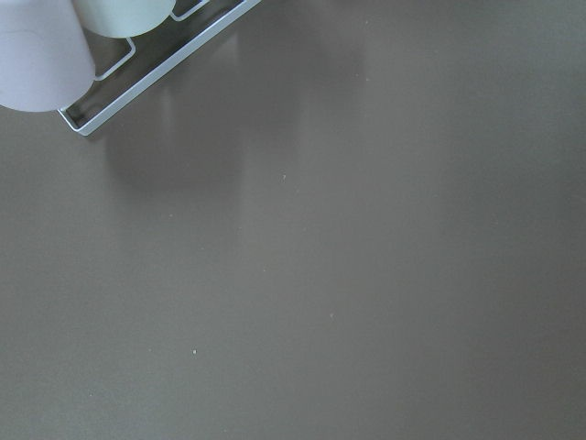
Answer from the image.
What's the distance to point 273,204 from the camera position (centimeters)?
The camera is 36.5 cm from point 273,204.
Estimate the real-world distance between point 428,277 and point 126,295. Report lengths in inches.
Roughly 10.0 in in a straight line.
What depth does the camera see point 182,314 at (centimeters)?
Somewhere near 36.0 cm.
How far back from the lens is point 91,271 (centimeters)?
Around 36.6 cm.
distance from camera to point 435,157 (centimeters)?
Approximately 36.3 cm.
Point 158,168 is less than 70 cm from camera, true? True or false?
true
